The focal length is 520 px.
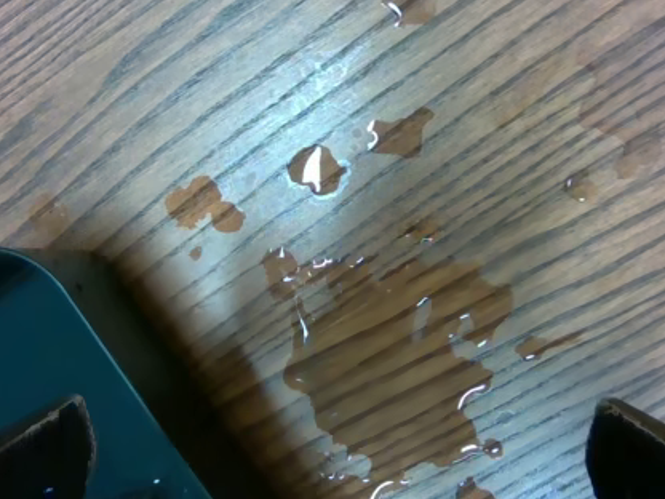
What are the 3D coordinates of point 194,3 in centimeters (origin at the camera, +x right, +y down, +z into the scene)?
(-4.5, -8.0, 16.7)

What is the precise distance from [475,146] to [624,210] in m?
0.053

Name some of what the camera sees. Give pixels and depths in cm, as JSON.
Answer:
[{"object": "wet worktop", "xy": [632, 109], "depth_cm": 16.2}]

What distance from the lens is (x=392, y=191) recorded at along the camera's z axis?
171mm

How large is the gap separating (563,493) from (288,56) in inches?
6.96

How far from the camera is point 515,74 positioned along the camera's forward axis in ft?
0.534

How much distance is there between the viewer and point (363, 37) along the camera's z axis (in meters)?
0.165

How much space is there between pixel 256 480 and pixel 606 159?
0.525 feet

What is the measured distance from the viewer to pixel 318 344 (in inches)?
7.10

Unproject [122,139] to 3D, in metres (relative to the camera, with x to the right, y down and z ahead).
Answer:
(-0.071, -0.037, 0.175)

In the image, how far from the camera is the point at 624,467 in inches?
3.32

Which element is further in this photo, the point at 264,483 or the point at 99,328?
the point at 264,483

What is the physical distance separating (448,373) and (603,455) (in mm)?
89

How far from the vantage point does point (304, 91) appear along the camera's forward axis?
168 mm

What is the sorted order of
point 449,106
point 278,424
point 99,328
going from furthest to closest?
1. point 278,424
2. point 449,106
3. point 99,328

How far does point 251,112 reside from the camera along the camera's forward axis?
171 mm

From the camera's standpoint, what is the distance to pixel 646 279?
16.9cm

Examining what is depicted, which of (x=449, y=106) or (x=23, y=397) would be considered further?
(x=23, y=397)
